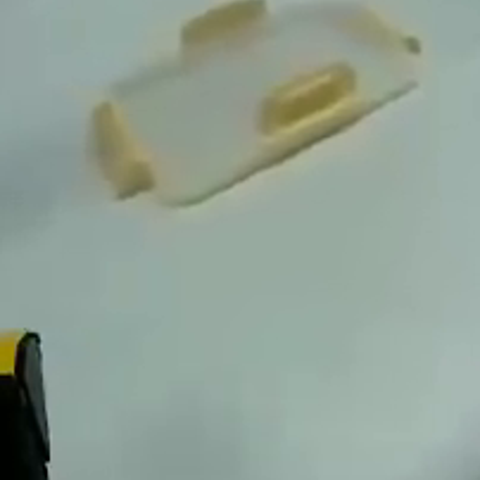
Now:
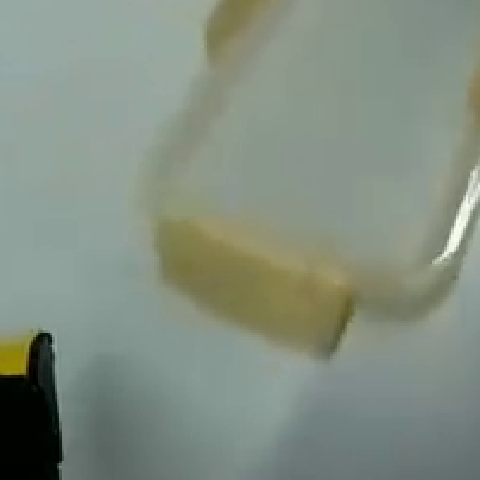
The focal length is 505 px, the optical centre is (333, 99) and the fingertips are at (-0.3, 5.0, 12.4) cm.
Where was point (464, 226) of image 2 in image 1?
[235, 188]
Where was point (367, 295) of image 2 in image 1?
[159, 186]
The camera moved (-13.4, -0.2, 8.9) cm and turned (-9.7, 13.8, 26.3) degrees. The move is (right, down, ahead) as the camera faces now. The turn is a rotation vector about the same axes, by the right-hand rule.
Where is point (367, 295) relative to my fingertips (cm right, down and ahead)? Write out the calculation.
Match in image 1: (159, 186)
Lens distortion: significant, but it mostly cancels in the depth
Without the rotation = (159, 186) rotated by (9.7, -13.8, -26.3) degrees = (64, 209)
Parallax in x = 64 − 367 = -303 px
Pixels from centre = 64 − 333 = -269 px
Depth = (focal length × move right − pixels from centre × move ahead) ÷ parallax = (505 × (-13.4) − (-269) × 8.9) ÷ (-303) = (-6767 − (-2394.1)) ÷ (-303) = -4372.9 ÷ (-303) = 14.4 cm
Right of the camera ≈ 1.0 cm
Down from the camera ≈ 6.0 cm
Offset = (right, down, depth) − fingertips = (1.0, 6.0, 14.4) − (-0.3, 5.0, 12.4) = (1.3, 1.0, 2.0) cm
Between the fingers? no
